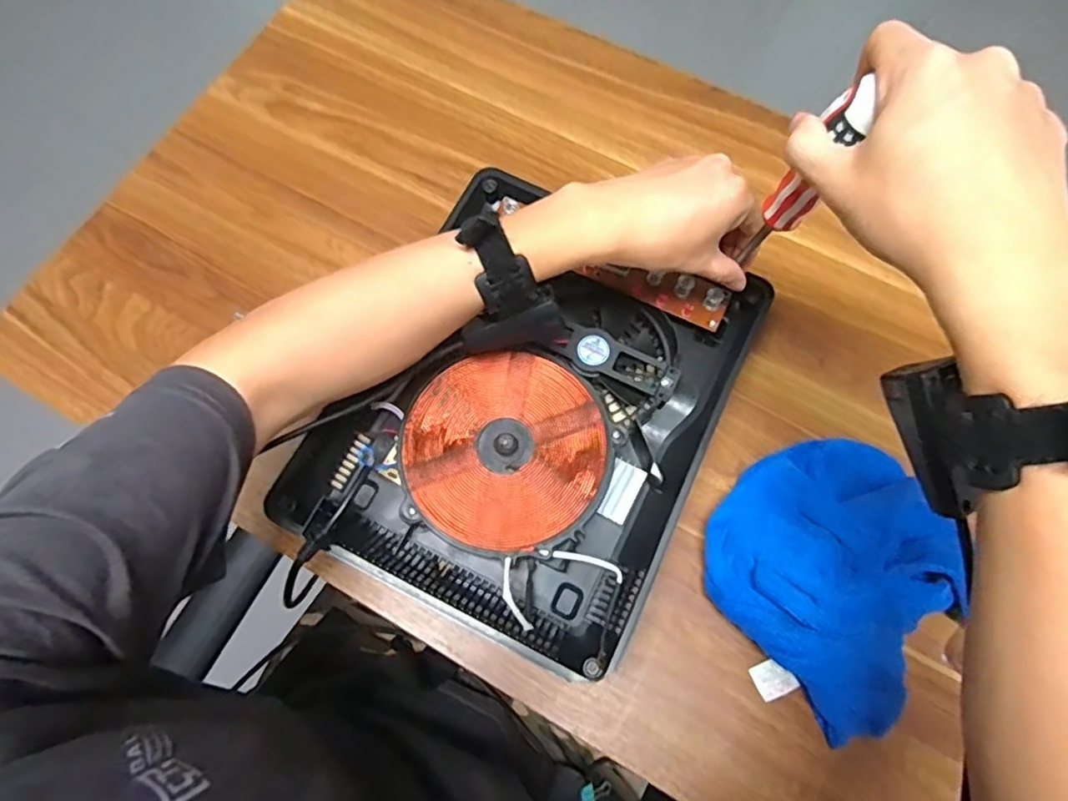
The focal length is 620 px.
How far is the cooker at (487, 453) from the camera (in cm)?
49.3
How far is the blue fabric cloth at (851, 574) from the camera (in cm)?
44.9
